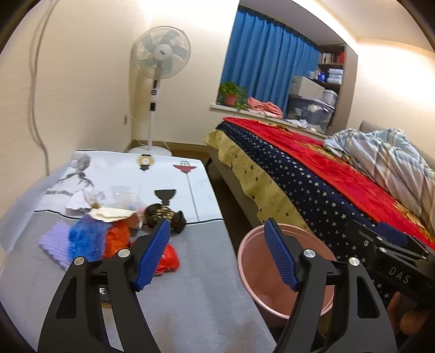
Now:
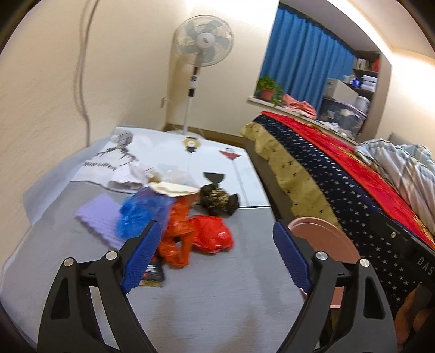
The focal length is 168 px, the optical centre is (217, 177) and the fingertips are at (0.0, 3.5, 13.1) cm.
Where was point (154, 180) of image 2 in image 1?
[95, 207]
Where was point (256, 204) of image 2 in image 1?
[207, 218]
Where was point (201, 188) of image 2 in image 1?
[146, 208]
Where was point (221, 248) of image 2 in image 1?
[165, 268]
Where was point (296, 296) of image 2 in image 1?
[250, 314]
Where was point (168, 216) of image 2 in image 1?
[105, 242]
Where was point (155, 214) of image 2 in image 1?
[93, 241]
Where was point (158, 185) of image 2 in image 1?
[97, 211]
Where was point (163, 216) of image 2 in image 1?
[100, 242]
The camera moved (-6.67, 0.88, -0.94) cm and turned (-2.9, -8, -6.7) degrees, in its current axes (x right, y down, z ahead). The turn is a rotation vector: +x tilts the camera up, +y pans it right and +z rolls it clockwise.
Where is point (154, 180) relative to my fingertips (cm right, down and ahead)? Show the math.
Match in image 1: (95, 207)
Lens distortion: too large to triangulate
Depth by eye ≈ 23.9 cm
Right of the camera ≈ -9.5 cm
Down from the camera ≈ 0.5 cm
Offset = (right, down, depth) - fingertips = (-9.5, 0.5, 23.9) - (0.0, 3.5, 13.1) = (-9.5, -3.0, 10.8) cm
If I closed now, would that point be between the fingertips? no
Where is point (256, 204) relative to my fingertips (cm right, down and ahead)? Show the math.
Match in image 1: (207, 218)
Lens distortion: small
Corrected for the turn = (207, 218) rotated by (2.9, 8, 6.7) degrees = (226, 209)
Parallax in x = 226 - 256 = -30 px
Pixels from centre = 226 - 217 = 9 px
Depth = (focal length × move right - pixels from centre × move ahead) / parallax = (168 × (-6.67) - 9 × (-0.94)) / (-30) = (-1120.56 - (-8.46)) / (-30) = -1112.1 / (-30) = 37.1 cm
Right of the camera ≈ 8.7 cm
Down from the camera ≈ 6.2 cm
Offset = (right, down, depth) - fingertips = (8.7, 6.2, 37.1) - (0.0, 3.5, 13.1) = (8.7, 2.7, 24.0) cm
If I closed now, would that point be between the fingertips? no
